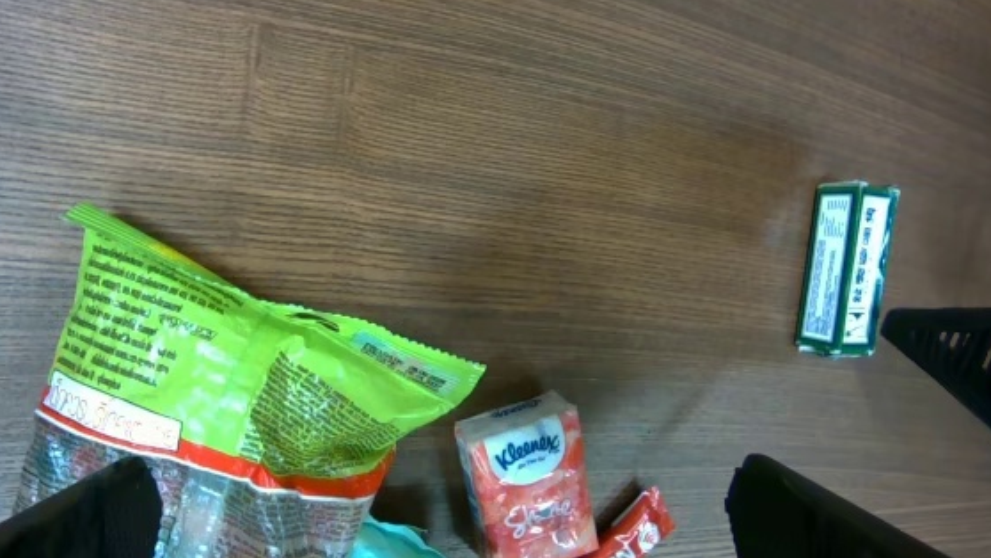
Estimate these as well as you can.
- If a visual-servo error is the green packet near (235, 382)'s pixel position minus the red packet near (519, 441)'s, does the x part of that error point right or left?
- Left.
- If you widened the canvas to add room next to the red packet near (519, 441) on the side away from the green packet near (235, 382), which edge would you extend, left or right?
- Right.
